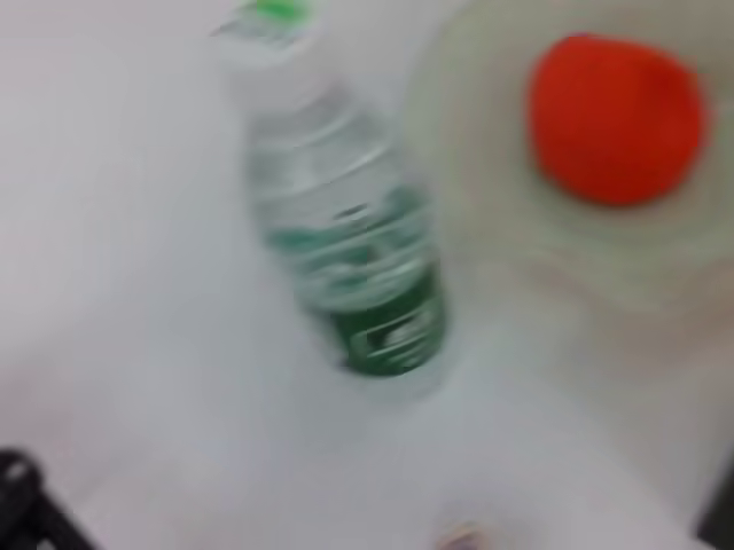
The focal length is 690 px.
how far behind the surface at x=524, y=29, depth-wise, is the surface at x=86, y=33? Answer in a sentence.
The distance from the camera to the surface at x=86, y=33 exceeds that to the surface at x=524, y=29 by 144 mm.
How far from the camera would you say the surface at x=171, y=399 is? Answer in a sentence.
Looking through the camera, the surface at x=171, y=399 is about 330 mm away.
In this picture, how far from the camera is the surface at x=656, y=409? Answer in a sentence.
The distance between the lens and the surface at x=656, y=409 is 285 mm.
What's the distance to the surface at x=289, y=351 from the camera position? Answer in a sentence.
Along the camera's viewing axis, the surface at x=289, y=351 is 333 mm out.
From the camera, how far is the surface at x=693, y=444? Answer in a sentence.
In camera coordinates, the surface at x=693, y=444 has a depth of 274 mm.
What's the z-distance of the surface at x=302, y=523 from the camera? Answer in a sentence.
From the lens, the surface at x=302, y=523 is about 284 mm away.
